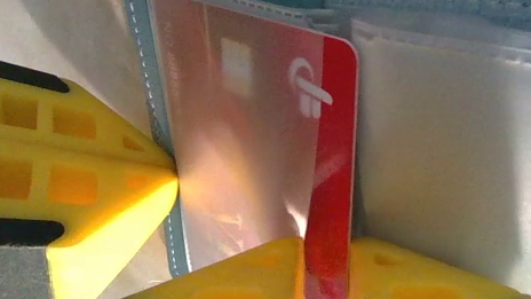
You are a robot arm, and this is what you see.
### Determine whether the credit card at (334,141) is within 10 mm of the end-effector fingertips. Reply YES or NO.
NO

